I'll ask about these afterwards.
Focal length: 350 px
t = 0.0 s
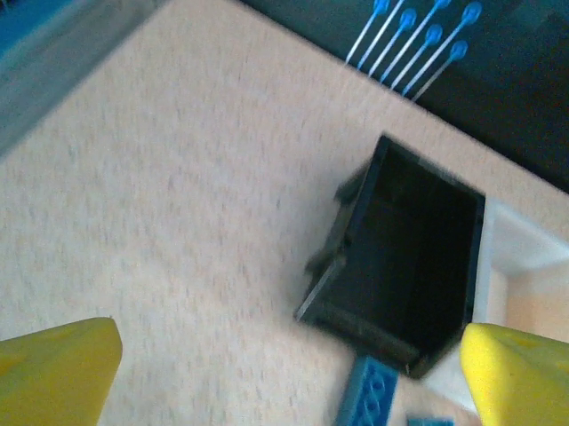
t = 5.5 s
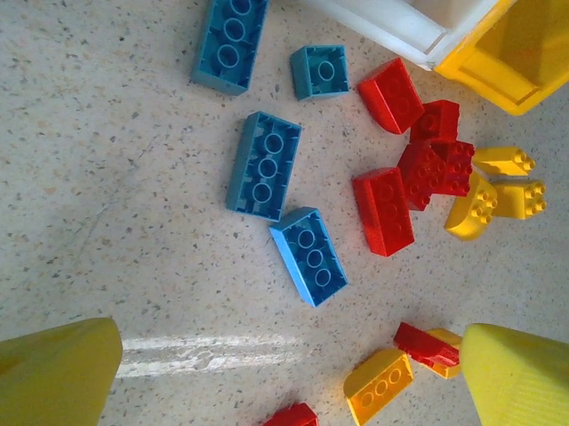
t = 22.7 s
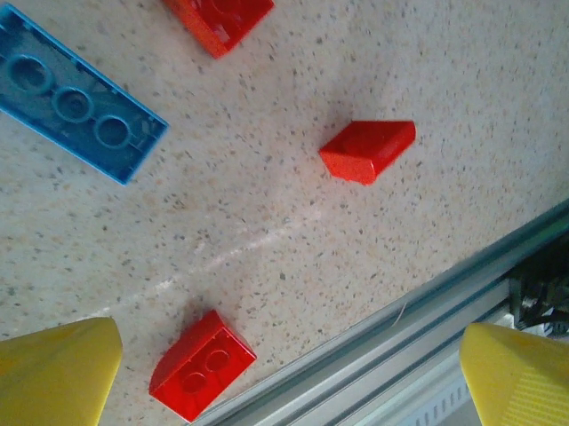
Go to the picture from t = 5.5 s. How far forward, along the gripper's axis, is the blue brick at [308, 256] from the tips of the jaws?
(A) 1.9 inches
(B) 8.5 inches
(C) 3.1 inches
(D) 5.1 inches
D
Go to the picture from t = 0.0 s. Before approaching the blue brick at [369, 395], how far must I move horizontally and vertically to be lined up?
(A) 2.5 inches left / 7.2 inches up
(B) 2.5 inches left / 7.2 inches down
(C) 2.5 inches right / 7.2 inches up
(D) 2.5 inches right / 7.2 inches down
D
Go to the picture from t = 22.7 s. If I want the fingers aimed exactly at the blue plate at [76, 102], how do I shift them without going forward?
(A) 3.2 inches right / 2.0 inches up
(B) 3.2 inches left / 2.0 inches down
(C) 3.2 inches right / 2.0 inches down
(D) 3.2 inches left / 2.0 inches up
D
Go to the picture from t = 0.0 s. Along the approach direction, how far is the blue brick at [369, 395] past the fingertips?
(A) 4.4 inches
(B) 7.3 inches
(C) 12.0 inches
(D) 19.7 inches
A
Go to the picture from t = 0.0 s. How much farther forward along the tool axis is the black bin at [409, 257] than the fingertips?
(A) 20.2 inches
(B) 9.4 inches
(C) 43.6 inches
B
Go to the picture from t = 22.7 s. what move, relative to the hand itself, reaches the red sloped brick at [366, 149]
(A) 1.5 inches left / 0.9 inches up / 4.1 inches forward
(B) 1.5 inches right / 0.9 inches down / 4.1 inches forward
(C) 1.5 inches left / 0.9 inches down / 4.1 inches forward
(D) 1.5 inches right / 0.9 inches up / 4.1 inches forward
D
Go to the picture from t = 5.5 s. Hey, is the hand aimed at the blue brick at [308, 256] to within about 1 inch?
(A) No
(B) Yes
A
